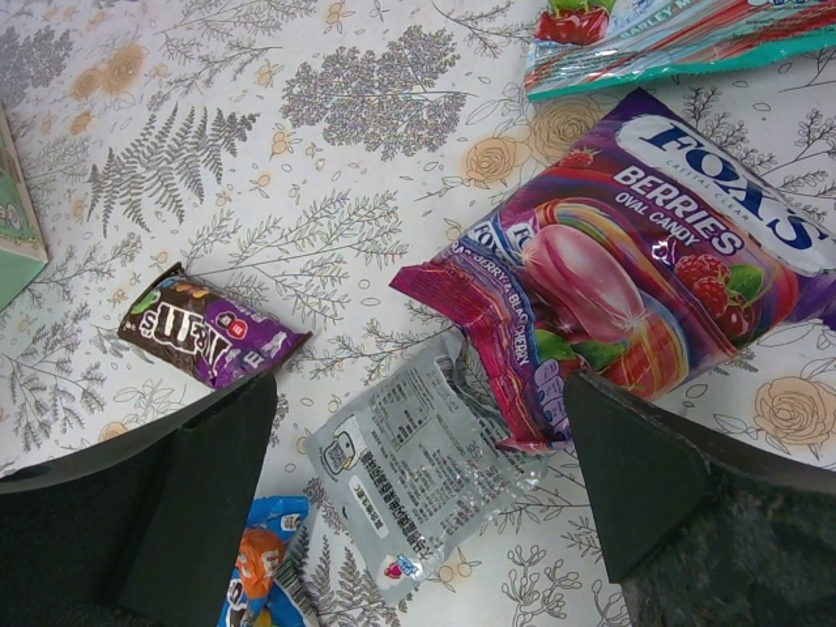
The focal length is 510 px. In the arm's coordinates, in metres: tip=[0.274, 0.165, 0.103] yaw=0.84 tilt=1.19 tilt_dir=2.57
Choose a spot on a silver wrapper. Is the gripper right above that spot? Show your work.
Silver wrapper: at (406, 472)
Where the gripper would land: (488, 409)
Gap right in the image ≈ -0.041 m
Gap up in the image ≈ -0.026 m
Image right, in the arm's axes = (cos(yaw), sin(yaw)) = (cos(0.84), sin(0.84)) = (0.667, 0.745)
Image up, in the arm's axes = (-sin(yaw), cos(yaw)) = (-0.745, 0.667)
Move = gap right × image right + gap up × image up = -0.041 × (0.667, 0.745) + (-0.026) × (-0.745, 0.667) = (-0.008, -0.048) m
Goal = tip + move = (0.274, 0.165) + (-0.008, -0.048) = (0.266, 0.117) m
Distance to move = √((-0.008)² + (-0.048)²) = 0.049 m
Lined up (within 0.02 m)? 0.049 ≥ 0.02, so no
